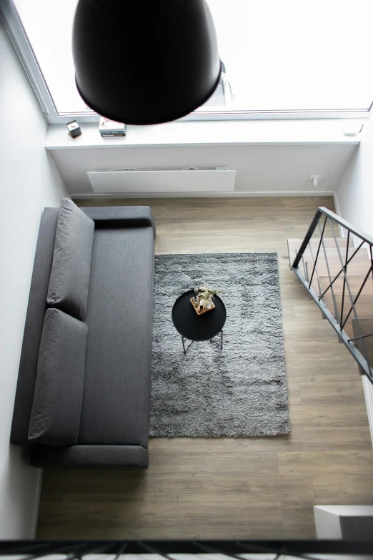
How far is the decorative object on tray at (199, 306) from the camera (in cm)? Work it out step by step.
Edge pixels: (194, 310), (212, 301)
Physical size ≈ 15.2 cm
Size in pixels = sqrt((212 - 194)^2 + (310 - 301)^2) = 20 px
Focal length ≈ 390 px
Distance = focal length * physical size / size in pixels = 390 * 15.2 / 20 = 296.4 cm
